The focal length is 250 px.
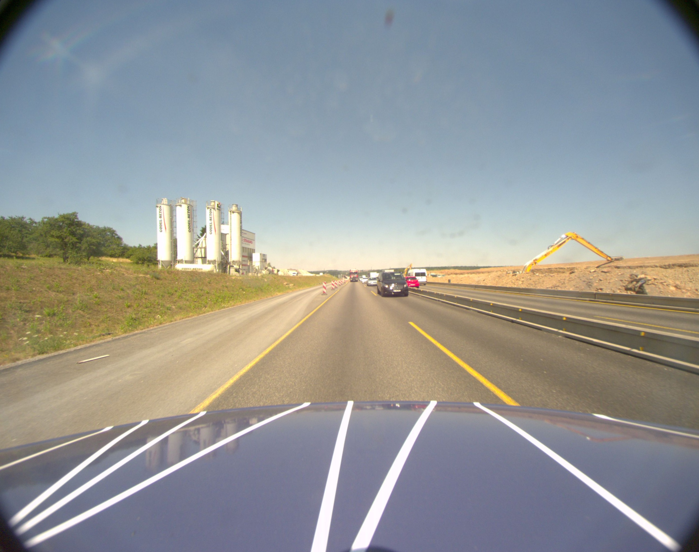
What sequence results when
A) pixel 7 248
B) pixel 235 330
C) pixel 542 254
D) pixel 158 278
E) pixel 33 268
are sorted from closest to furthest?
pixel 235 330 < pixel 33 268 < pixel 158 278 < pixel 542 254 < pixel 7 248

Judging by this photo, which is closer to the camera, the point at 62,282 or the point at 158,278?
the point at 62,282

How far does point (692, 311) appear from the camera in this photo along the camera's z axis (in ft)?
28.6

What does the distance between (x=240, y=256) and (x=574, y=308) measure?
6041cm

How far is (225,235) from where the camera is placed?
69.3m

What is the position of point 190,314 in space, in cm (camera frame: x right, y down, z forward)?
(-803, 182, 1231)

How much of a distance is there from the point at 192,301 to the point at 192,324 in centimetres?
774

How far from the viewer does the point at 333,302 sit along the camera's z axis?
15.9 metres

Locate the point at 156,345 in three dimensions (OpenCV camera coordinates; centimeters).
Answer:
(-529, 182, 667)

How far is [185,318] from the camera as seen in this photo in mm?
11550

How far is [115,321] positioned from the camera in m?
10.5

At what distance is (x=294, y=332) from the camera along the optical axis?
7.74m

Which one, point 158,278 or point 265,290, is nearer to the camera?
point 158,278

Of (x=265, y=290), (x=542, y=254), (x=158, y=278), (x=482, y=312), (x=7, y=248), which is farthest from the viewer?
(x=7, y=248)

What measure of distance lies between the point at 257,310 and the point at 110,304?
633 cm

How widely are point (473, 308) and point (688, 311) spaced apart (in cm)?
719

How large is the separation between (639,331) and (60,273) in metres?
22.2

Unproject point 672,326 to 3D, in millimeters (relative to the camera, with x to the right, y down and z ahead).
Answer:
(9351, 1383, 7129)

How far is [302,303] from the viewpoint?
16046 millimetres

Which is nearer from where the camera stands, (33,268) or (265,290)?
(33,268)

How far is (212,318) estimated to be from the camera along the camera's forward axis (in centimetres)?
1132

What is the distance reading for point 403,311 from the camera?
11.3 meters

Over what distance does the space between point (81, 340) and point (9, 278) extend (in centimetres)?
499
